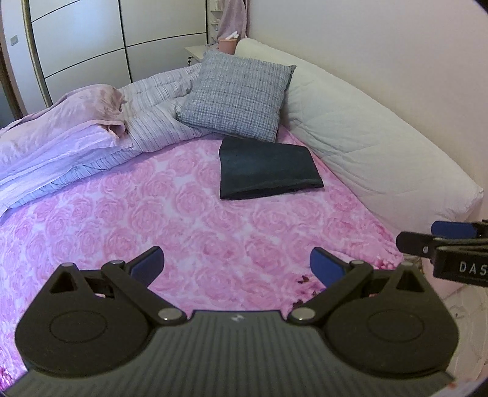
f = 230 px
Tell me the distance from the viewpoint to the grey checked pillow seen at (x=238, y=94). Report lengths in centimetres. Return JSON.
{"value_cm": 83.5}
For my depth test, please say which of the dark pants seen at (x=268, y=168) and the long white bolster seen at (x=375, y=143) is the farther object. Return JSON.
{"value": "dark pants"}
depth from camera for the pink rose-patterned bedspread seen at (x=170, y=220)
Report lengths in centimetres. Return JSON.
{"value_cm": 66.3}
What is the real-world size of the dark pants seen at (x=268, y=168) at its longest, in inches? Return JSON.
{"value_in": 13.3}
